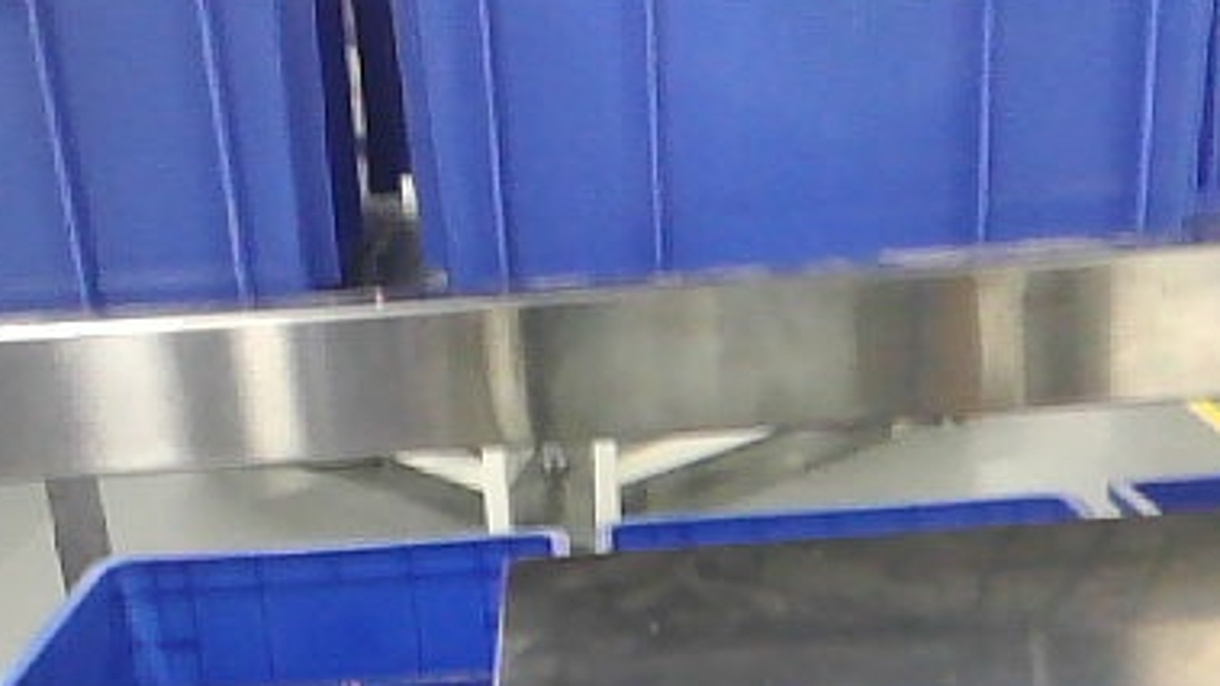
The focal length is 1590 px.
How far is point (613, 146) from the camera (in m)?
0.657
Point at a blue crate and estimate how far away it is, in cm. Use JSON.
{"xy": [719, 62], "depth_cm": 64.5}
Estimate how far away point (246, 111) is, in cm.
64.7
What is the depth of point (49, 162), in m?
0.644
